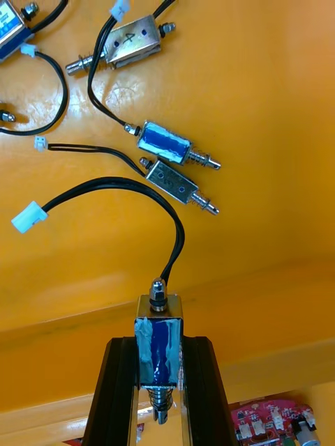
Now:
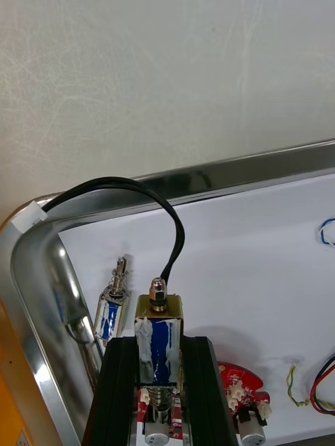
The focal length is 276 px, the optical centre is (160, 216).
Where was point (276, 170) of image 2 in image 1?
out of view
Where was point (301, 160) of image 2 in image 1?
out of view
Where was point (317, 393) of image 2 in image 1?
out of view
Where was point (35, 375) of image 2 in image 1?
out of view
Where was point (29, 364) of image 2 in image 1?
out of view
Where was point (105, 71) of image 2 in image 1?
out of view
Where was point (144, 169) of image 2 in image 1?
out of view
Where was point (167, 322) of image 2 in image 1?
moved
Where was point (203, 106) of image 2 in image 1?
out of view
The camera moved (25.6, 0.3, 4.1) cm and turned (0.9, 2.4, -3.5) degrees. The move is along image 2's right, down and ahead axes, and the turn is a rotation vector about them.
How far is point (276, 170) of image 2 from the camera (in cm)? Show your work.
Same point in image 1: out of view, so can't triangulate
Depth by eye ≈ 12.2 cm
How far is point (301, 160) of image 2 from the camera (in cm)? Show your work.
Same point in image 1: out of view, so can't triangulate
Depth by eye ≈ 12.1 cm
